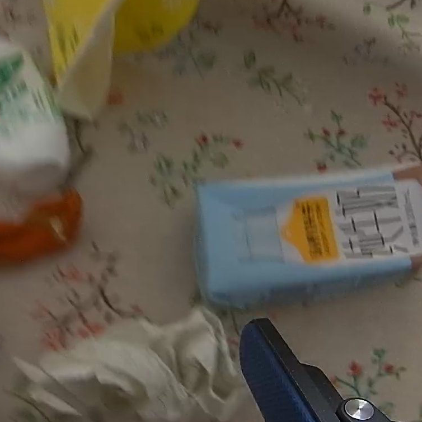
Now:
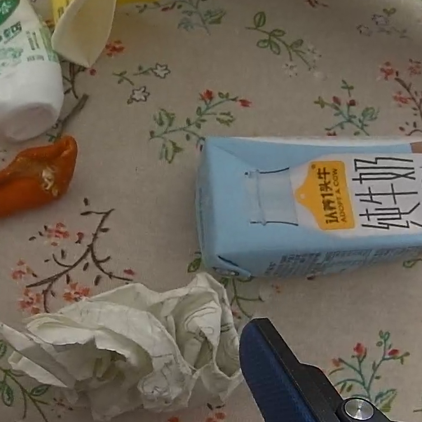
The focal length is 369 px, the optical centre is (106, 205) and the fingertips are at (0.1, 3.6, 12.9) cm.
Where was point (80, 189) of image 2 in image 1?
[89, 235]
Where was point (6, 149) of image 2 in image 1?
[20, 200]
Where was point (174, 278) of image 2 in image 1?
[176, 312]
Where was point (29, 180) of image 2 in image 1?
[41, 230]
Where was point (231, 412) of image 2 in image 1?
out of view
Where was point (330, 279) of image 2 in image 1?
[322, 305]
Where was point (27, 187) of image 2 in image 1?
[40, 237]
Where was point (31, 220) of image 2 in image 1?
[46, 266]
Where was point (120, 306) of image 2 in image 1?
[120, 342]
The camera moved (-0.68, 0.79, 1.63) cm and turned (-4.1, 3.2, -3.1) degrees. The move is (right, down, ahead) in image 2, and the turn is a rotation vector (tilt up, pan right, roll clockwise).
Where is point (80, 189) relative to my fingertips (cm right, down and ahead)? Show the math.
In image 1: (89, 235)
Lens distortion: small
Corrected for the turn = (89, 235) rotated by (4.1, -3.2, 3.1) degrees = (67, 207)
Shift in y = 207 - 189 = 18 px
Pixels from centre = 207 - 205 = 2 px
Depth = (focal length * move down - pixels from centre * move ahead) / shift = (369 * 0.79 - 2 * 1.63) / 18 = (291.51 - 3.26) / 18 = 288.25 / 18 = 16.0 cm
Right of the camera = (x - centre x) * depth / focal length = (80 - 106) * 16.0 / 369 = -1.1 cm
Down from the camera = (y - centre y) * depth / focal length = (189 - 205) * 16.0 / 369 = -0.7 cm
From the fingertips = (right, down, depth) - fingertips = (-1.1, -0.7, 16.0) - (0.1, 3.6, 12.9) = (-1.2, -4.3, 3.1) cm
Would the fingertips close on that exact spot? no
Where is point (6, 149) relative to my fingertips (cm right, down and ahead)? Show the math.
In image 1: (20, 200)
Lens distortion: too large to triangulate
Depth by eye ≈ 16.2 cm
Right of the camera ≈ -4.6 cm
Down from the camera ≈ -2.6 cm
From the fingertips = (right, down, depth) - fingertips = (-4.6, -2.6, 16.2) - (0.1, 3.6, 12.9) = (-4.7, -6.2, 3.3) cm
Would the fingertips close on that exact spot? no
